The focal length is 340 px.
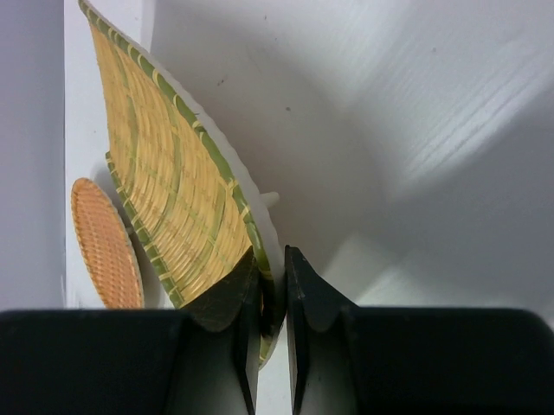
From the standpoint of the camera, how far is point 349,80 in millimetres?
134

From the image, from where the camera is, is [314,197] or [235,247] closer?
[314,197]

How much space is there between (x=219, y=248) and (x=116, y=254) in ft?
0.701

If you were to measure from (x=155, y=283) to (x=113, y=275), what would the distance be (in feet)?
0.307

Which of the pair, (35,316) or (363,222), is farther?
(363,222)

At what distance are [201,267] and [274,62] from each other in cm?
12.9

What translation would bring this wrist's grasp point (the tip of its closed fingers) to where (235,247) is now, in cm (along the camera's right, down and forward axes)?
(-2.2, 0.2, 4.2)

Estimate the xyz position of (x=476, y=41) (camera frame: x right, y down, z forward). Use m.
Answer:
(0.060, -0.049, 0.101)

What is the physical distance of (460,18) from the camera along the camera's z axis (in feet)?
0.336

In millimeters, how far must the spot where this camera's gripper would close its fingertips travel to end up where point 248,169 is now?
61

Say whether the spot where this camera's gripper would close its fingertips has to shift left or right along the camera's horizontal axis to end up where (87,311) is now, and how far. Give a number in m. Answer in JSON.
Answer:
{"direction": "left", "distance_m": 0.019}

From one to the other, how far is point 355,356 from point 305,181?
0.435ft

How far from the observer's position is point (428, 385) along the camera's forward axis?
2.9 cm

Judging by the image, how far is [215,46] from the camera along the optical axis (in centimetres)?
18.5

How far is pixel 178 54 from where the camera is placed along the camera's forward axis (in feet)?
0.694

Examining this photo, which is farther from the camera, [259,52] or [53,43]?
[53,43]

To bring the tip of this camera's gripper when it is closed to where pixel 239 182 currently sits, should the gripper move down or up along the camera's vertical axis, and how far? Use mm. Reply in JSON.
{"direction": "up", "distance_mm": 29}

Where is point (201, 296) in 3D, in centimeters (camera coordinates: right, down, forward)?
(-1.9, 2.4, 9.0)

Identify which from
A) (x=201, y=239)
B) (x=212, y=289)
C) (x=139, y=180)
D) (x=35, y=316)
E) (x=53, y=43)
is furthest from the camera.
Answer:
(x=53, y=43)

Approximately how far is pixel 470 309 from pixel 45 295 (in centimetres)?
94.3

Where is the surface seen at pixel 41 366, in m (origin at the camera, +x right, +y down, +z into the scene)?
(-0.021, 0.015, 0.031)

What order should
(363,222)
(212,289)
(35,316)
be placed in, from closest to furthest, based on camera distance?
(35,316) < (212,289) < (363,222)

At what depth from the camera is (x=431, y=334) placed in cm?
3.2

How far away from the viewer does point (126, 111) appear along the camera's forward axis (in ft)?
0.726

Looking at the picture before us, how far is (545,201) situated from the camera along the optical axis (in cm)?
9.9

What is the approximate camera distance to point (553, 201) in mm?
97

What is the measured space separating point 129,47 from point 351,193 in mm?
124
